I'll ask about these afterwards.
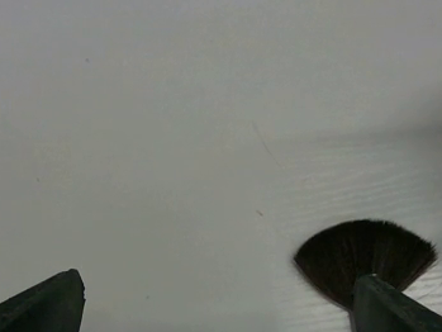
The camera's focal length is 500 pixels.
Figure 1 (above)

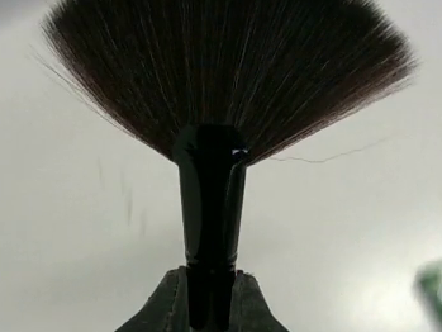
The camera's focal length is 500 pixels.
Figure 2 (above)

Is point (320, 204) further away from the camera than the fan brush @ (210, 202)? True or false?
True
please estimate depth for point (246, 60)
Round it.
5 inches
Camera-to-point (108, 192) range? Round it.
16 inches
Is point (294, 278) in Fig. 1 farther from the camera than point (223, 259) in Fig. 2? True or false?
True
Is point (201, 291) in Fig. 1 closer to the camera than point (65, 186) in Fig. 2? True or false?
True
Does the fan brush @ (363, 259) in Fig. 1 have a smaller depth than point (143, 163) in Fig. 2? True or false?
True
